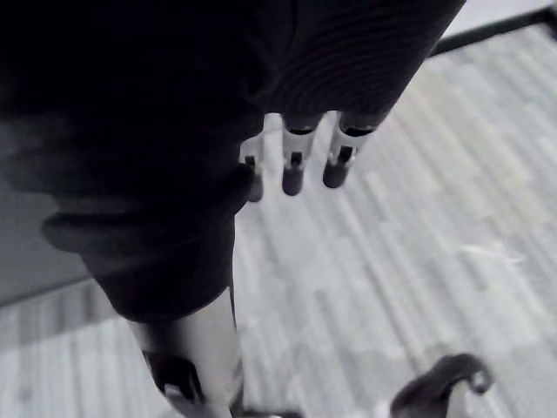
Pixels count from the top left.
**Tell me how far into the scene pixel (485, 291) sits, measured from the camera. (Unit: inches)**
Roughly 19.9 in

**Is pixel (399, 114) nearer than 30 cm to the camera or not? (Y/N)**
N

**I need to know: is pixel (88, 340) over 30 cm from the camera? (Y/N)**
Y

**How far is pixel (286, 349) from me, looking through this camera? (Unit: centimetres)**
Roughly 50.2 cm

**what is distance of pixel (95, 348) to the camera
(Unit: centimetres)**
Roughly 54.3 cm

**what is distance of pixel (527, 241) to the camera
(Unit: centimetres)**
Roughly 53.0 cm

